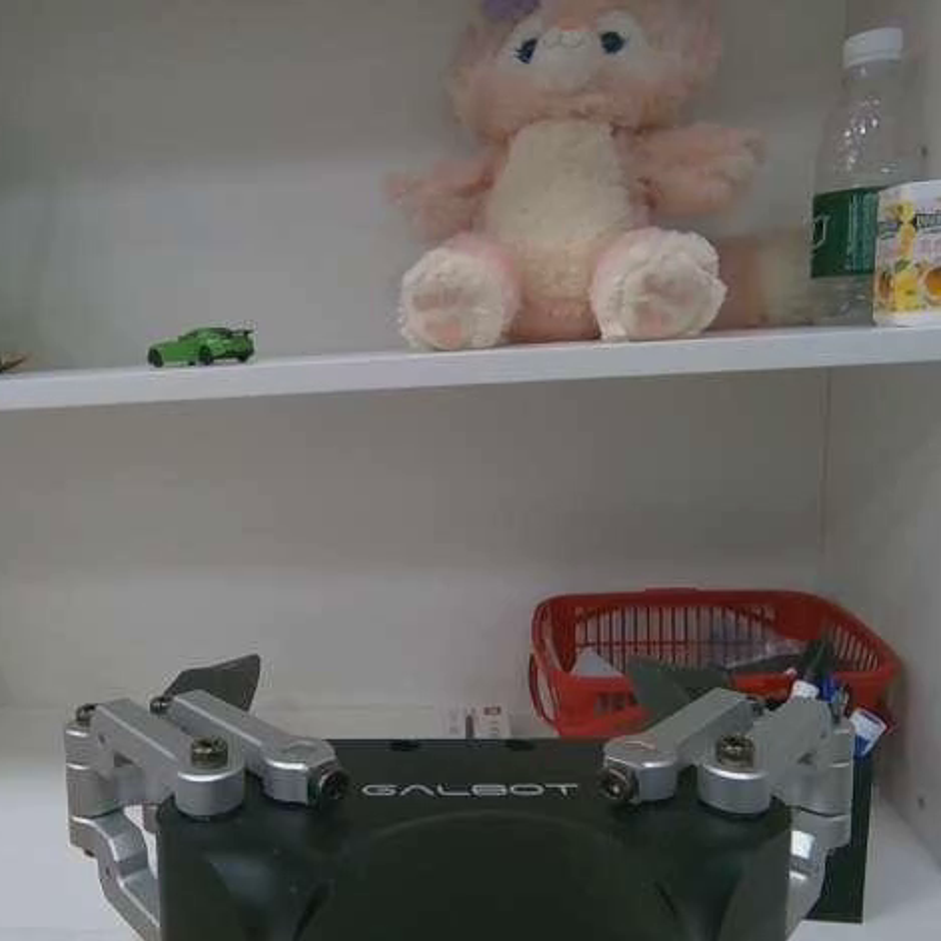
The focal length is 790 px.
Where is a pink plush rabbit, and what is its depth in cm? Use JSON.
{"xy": [572, 88], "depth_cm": 52.8}
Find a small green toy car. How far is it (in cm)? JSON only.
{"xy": [208, 344], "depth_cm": 52.8}
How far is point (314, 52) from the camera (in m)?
0.650
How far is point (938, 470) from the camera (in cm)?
49.6
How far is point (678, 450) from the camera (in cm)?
68.3
